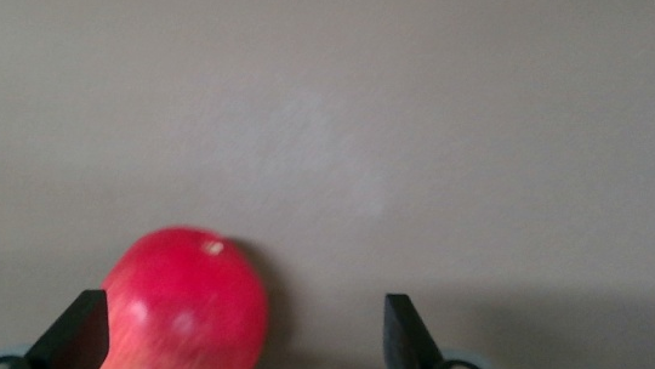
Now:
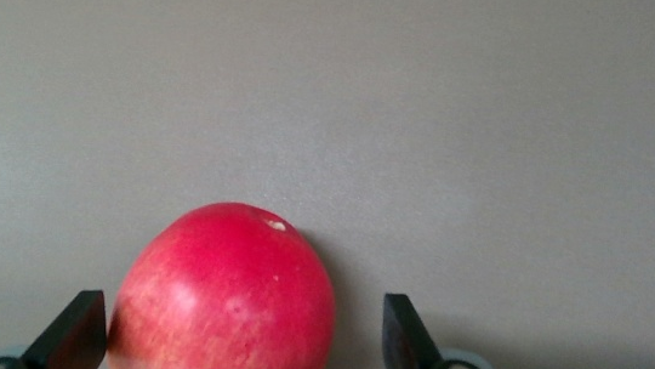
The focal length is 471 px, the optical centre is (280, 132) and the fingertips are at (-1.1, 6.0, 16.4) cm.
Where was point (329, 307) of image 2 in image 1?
[260, 310]
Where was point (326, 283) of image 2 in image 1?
[257, 289]
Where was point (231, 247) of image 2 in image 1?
[177, 273]
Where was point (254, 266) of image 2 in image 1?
[195, 288]
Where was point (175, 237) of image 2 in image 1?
[135, 267]
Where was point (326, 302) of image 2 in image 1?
[257, 306]
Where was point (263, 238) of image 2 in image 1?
[203, 263]
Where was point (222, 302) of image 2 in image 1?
[172, 320]
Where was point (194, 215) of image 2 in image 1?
[151, 244]
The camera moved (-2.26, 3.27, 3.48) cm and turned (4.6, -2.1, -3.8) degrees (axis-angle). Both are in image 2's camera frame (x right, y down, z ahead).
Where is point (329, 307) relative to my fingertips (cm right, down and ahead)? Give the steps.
Same point in image 1: (260, 310)
Lens distortion: small
With the camera's turn undone = (260, 310) rotated by (-4.6, 2.1, 3.8) degrees = (263, 353)
Disparity in x = 263 - 329 = -66 px
Pixels from centre = 263 - 280 = -17 px
Depth = (focal length · move right - pixels from centre · move ahead) / disparity = (471 · (-2.26) - (-17) · 3.48) / (-66) = (-1064.46 - (-59.16)) / (-66) = -1005.3 / (-66) = 15.2 cm
Right of the camera = (x - centre x) · depth / focal length = (329 - 280) · 15.2 / 471 = 1.6 cm
Down from the camera = (y - centre y) · depth / focal length = (307 - 132) · 15.2 / 471 = 5.6 cm
From the fingertips = (right, down, depth) - fingertips = (1.6, 5.6, 15.2) - (-1.1, 6.0, 16.4) = (2.7, -0.4, -1.2) cm
Between the fingers? maybe
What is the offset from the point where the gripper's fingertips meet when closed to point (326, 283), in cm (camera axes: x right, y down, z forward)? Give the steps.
Same point in image 1: (257, 289)
Lens distortion: small
With the camera's turn undone = (257, 289) rotated by (-4.6, 2.1, 3.8) degrees = (262, 331)
Disparity in x = 262 - 326 = -64 px
Pixels from centre = 262 - 280 = -18 px
Depth = (focal length · move right - pixels from centre · move ahead) / disparity = (471 · (-2.26) - (-18) · 3.48) / (-64) = (-1064.46 - (-62.64)) / (-64) = -1001.82 / (-64) = 15.7 cm
Right of the camera = (x - centre x) · depth / focal length = (326 - 280) · 15.7 / 471 = 1.5 cm
Down from the camera = (y - centre y) · depth / focal length = (283 - 132) · 15.7 / 471 = 5.0 cm
From the fingertips = (right, down, depth) - fingertips = (1.5, 5.0, 15.7) - (-1.1, 6.0, 16.4) = (2.6, -1.0, -0.7) cm
Between the fingers? maybe
